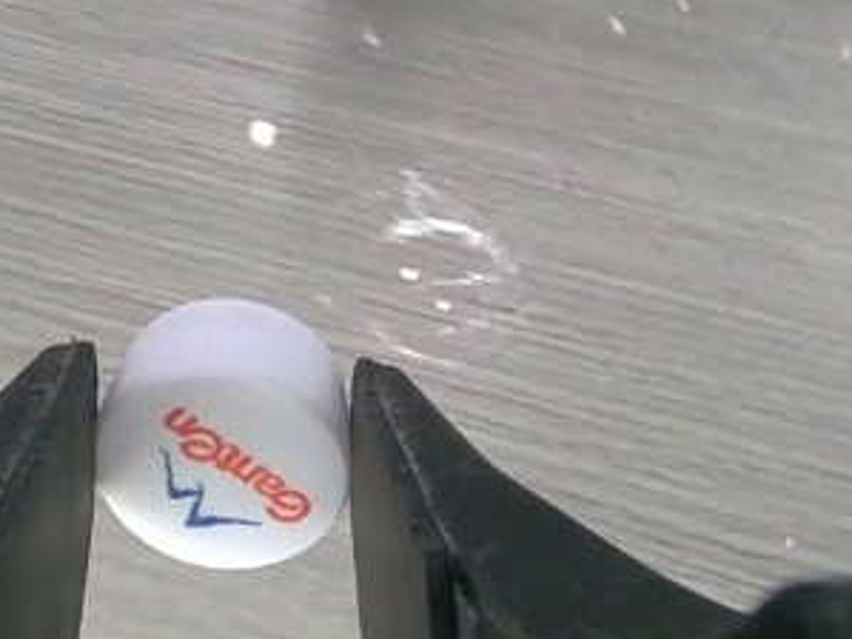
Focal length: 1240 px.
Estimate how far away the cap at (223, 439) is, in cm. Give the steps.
Actual span ~ 3.2 cm
Edges: (223, 300), (223, 569)
Span in pixels = 569 - 300 = 269 px
Depth = focal length * actual span / span in pixels = 1240 * 3.2 / 269 = 14.8 cm
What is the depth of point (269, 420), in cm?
14.2
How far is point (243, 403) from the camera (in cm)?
14.1
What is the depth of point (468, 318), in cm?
24.9
